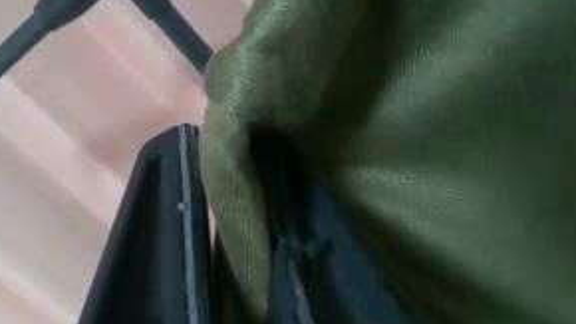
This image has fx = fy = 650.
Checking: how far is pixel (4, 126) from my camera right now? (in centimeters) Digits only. 72.2
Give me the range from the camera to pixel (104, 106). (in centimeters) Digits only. 72.7
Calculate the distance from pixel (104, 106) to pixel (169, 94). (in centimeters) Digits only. 7.9
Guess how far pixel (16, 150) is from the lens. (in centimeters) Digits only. 74.0
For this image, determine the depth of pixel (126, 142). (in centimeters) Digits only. 75.6
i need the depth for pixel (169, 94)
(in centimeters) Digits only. 72.4
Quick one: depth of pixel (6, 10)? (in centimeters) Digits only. 65.2
